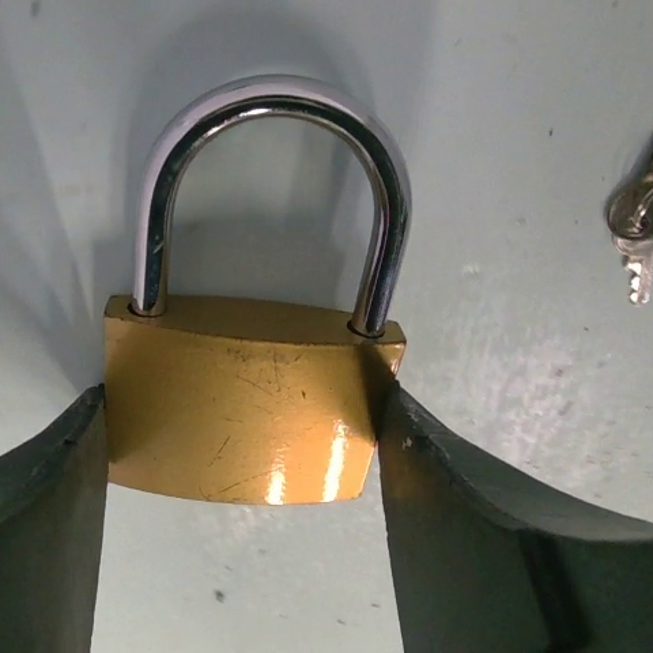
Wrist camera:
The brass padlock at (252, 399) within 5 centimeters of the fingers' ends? yes
